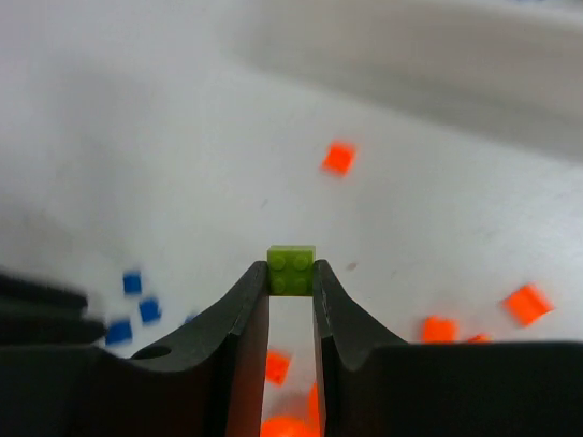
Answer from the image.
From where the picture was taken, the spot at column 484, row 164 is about 23.4 centimeters away.
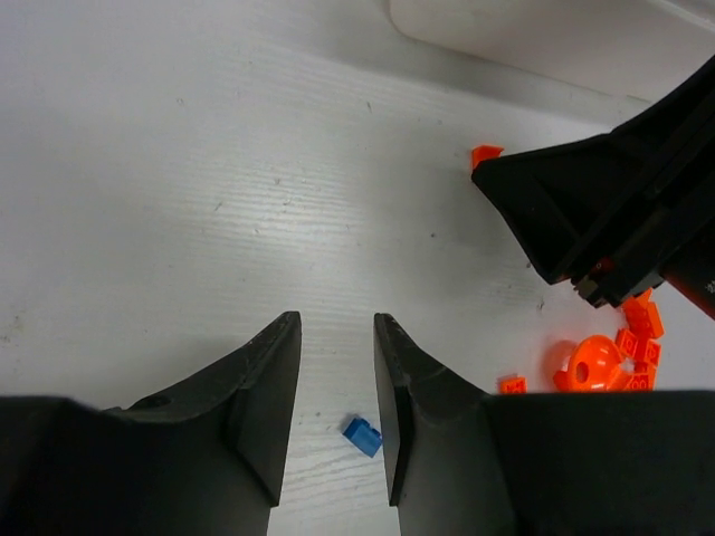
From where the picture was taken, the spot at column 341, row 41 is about 21.4 centimeters away.
